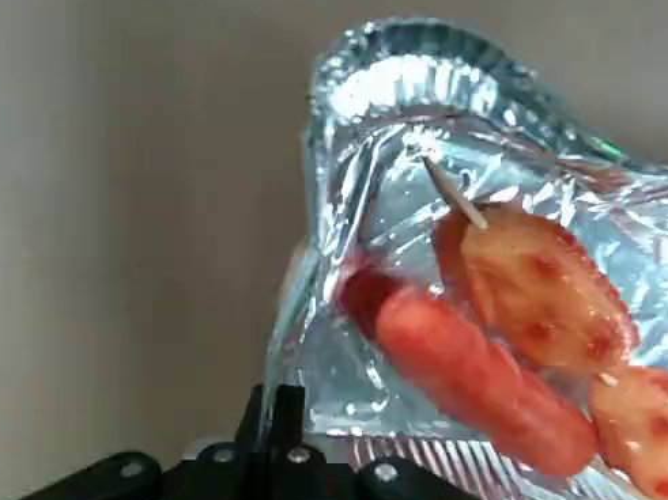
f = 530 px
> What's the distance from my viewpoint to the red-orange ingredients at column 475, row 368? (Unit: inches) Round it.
Approx. 6 in
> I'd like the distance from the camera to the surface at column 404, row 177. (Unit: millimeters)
Approx. 153 mm
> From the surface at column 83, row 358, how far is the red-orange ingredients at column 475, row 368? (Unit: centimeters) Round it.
Approx. 16 cm
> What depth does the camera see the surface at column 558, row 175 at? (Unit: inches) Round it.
Approx. 7 in
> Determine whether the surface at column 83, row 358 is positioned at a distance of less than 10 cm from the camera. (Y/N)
N
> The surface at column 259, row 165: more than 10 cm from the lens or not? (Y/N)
Y
